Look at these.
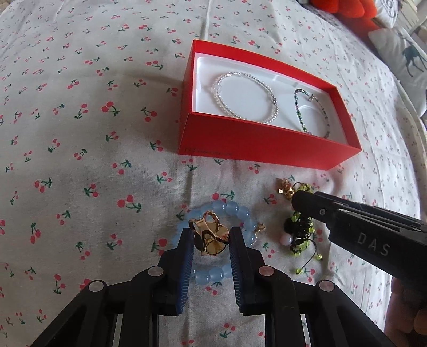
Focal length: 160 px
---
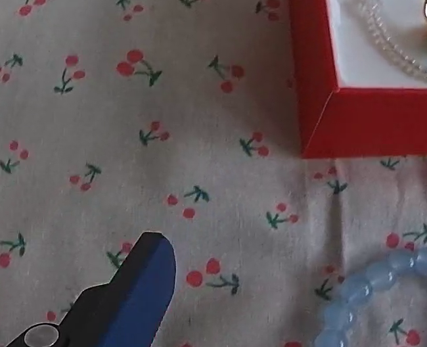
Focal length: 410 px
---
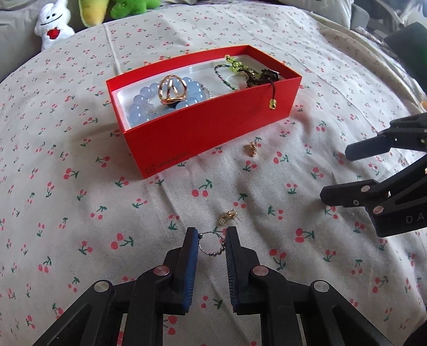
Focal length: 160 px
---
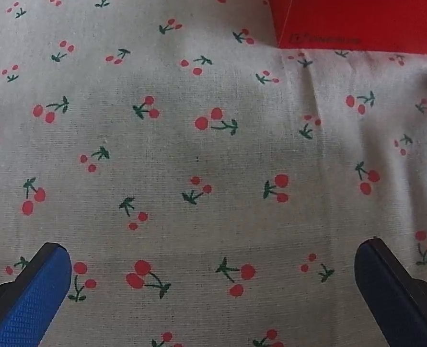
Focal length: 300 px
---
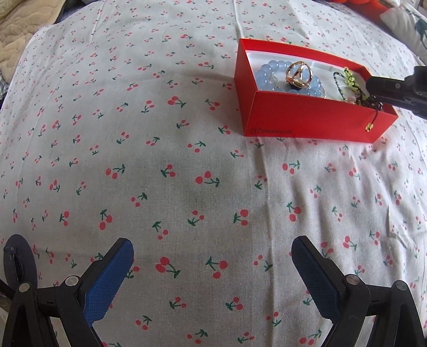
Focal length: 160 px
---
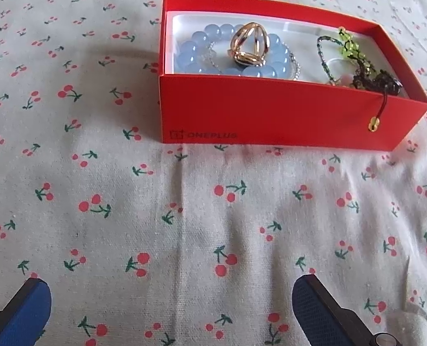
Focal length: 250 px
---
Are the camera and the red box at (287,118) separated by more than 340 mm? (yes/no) No.
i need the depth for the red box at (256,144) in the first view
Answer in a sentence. The camera sees the red box at (256,144) in the first view at a depth of 155 mm.
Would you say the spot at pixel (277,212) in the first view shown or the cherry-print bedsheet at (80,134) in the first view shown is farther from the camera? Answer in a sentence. Measured from the camera, the farther of the spot at pixel (277,212) in the first view shown and the cherry-print bedsheet at (80,134) in the first view shown is the spot at pixel (277,212) in the first view shown.
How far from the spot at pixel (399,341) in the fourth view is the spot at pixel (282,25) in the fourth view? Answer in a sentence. Measured point to point, the spot at pixel (282,25) in the fourth view and the spot at pixel (399,341) in the fourth view are 153 mm apart.
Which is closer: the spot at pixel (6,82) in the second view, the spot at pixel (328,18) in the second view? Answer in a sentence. Weighing the spot at pixel (6,82) in the second view against the spot at pixel (328,18) in the second view for camera distance, the nearer is the spot at pixel (328,18) in the second view.
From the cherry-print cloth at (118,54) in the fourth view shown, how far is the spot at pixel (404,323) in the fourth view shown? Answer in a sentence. The distance from the cherry-print cloth at (118,54) in the fourth view shown to the spot at pixel (404,323) in the fourth view shown is 168 mm.
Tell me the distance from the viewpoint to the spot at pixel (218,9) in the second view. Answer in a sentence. The spot at pixel (218,9) in the second view appears at a camera distance of 207 mm.
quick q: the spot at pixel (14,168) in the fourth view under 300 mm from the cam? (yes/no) Yes.
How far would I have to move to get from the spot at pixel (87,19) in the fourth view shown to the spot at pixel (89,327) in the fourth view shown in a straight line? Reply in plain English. Straight-line distance, the spot at pixel (87,19) in the fourth view shown to the spot at pixel (89,327) in the fourth view shown: 158 mm.
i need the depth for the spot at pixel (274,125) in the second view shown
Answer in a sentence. The z-distance from the camera to the spot at pixel (274,125) in the second view shown is 193 mm.
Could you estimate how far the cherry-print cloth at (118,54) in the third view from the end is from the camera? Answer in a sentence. Looking through the camera, the cherry-print cloth at (118,54) in the third view from the end is about 168 mm away.
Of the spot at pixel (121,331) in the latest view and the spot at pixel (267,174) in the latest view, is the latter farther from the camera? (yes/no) Yes.
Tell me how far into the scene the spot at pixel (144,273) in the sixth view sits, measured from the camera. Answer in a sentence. Seen from the camera, the spot at pixel (144,273) in the sixth view lies at a depth of 145 mm.
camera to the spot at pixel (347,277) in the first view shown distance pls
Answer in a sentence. The spot at pixel (347,277) in the first view shown has a depth from the camera of 162 mm.
